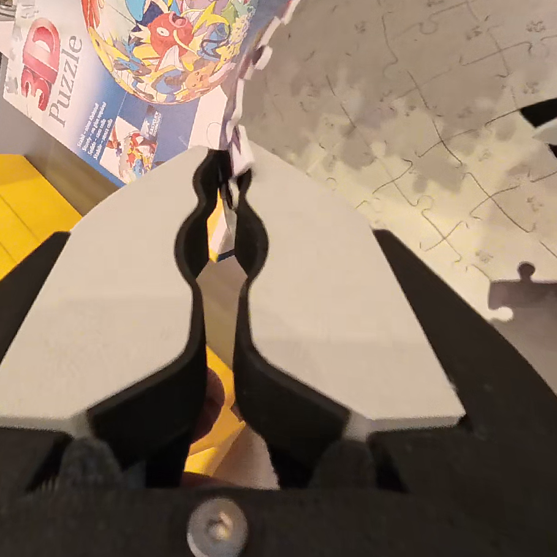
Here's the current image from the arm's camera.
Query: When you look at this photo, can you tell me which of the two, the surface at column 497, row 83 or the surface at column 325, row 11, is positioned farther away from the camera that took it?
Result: the surface at column 497, row 83
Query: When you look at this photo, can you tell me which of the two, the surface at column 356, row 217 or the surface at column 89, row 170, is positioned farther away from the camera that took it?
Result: the surface at column 89, row 170
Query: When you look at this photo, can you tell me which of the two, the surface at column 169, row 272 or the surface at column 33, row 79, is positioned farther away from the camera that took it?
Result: the surface at column 33, row 79
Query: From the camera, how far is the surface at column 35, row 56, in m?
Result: 0.260 m
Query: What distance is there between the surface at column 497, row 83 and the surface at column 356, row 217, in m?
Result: 0.106 m
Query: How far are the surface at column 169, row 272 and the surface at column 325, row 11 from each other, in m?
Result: 0.090 m
